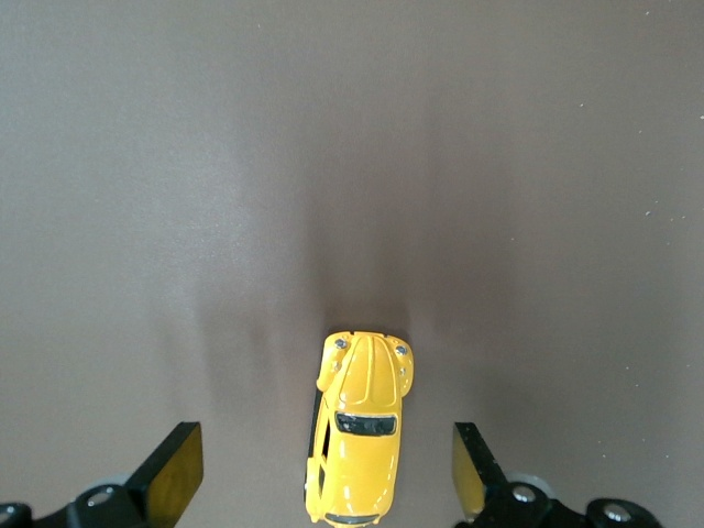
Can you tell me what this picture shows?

A small yellow toy car sits on a plain grey-brown surface between the two black fingers of a gripper, seen from above.

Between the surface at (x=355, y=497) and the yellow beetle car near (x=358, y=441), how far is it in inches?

Approximately 1.1 inches

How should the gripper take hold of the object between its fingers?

Gently, by its two long sides

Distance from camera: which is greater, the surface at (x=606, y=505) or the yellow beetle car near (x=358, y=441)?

The yellow beetle car near (x=358, y=441)

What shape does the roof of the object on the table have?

It is smooth and rounded, curving down toward the ends.

